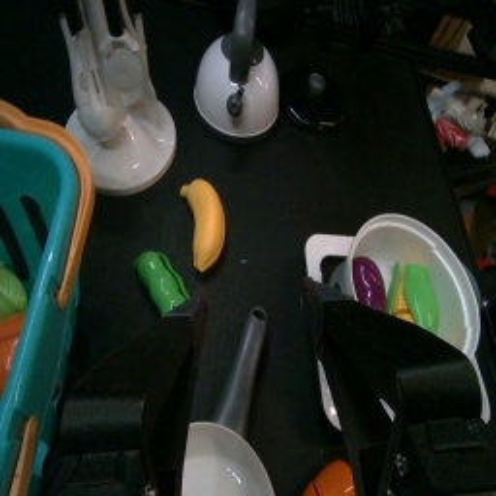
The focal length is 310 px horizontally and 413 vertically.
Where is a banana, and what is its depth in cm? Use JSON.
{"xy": [202, 221], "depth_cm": 29.8}
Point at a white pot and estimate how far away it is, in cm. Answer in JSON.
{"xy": [433, 281], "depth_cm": 27.6}
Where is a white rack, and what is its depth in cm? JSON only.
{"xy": [113, 117], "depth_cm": 29.8}
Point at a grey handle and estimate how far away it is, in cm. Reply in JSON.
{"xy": [241, 369], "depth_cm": 26.1}
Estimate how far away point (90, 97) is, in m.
0.28
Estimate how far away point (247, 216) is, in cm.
34.1
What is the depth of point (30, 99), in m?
0.35
